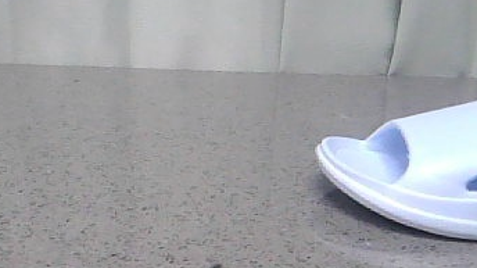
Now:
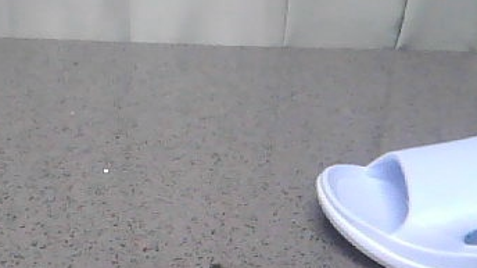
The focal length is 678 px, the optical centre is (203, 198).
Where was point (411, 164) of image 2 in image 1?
[410, 126]
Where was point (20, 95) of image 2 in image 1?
[20, 102]
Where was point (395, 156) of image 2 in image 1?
[394, 123]
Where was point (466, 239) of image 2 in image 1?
[469, 185]
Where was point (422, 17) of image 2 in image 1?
[412, 44]
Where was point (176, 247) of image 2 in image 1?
[175, 208]
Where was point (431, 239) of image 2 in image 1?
[434, 187]
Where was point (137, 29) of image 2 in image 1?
[137, 56]
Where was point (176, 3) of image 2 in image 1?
[175, 31]
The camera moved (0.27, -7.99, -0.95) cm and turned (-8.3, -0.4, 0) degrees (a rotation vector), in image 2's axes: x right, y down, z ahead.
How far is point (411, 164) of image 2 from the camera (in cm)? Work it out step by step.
In image 1: (410, 126)
Lens distortion: small
Corrected for the turn = (410, 126) rotated by (8.3, 0.4, 0) degrees = (421, 24)
Parallax in y = 24 - 164 = -140 px
Pixels from centre = 24 - 198 = -174 px
Depth = (focal length * move down - pixels from centre * move ahead) / parallax = (678 * (-7.99) - (-174) * (-0.95)) / (-140) = (-5417.22 - 165.3) / (-140) = -5582.52 / (-140) = 39.9 cm
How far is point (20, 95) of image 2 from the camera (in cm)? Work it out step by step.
In image 1: (20, 102)
Lens distortion: small
Corrected for the turn = (20, 102) rotated by (8.3, 0.4, 0) degrees = (19, -1)
Parallax in y = -1 - 95 = -96 px
Pixels from centre = -1 - 198 = -199 px
Depth = (focal length * move down - pixels from centre * move ahead) / parallax = (678 * (-7.99) - (-199) * (-0.95)) / (-96) = (-5417.22 - 189.05) / (-96) = -5606.27 / (-96) = 58.4 cm
